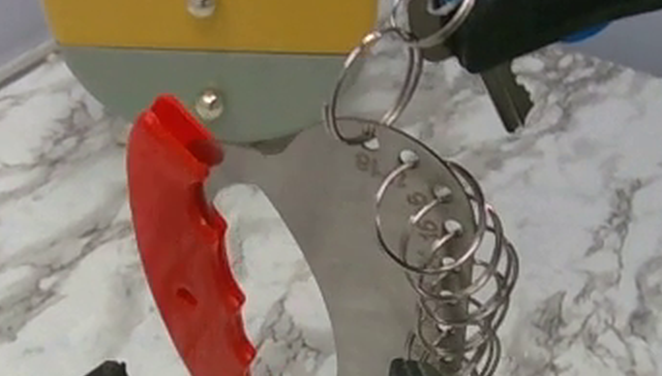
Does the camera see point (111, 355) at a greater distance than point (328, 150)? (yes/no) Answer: yes
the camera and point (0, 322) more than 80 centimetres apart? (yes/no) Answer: no
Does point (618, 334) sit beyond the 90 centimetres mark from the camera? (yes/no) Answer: no
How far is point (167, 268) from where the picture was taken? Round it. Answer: 21 centimetres
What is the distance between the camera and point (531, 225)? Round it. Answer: 60 centimetres
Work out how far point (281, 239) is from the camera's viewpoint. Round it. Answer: 58 centimetres
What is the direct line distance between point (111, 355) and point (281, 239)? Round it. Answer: 15 centimetres
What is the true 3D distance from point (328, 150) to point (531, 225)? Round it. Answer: 45 centimetres
